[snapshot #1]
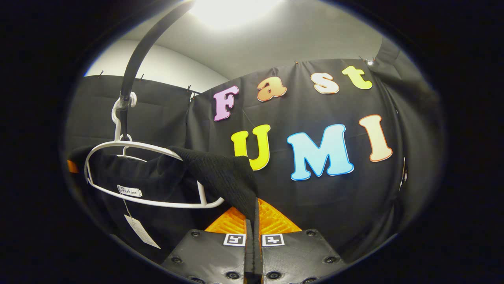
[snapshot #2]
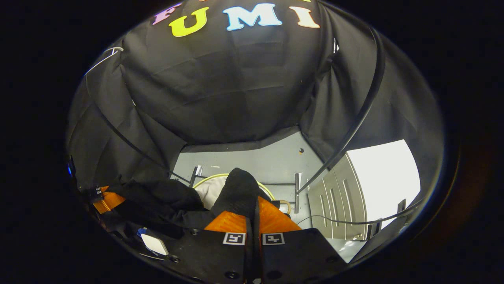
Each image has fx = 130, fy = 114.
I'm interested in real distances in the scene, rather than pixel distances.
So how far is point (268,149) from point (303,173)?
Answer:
35.1 cm
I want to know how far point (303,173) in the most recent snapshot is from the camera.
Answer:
84.6 cm
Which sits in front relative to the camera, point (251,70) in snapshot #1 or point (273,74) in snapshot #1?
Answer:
Point (273,74) in snapshot #1
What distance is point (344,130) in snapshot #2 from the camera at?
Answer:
71.2 cm
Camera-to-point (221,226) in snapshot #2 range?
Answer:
7.8 cm
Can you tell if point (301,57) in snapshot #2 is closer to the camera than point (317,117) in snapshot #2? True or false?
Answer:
True
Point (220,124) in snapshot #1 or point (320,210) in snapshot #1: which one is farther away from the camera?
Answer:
Point (220,124) in snapshot #1
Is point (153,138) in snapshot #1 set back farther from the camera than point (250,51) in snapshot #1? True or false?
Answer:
False
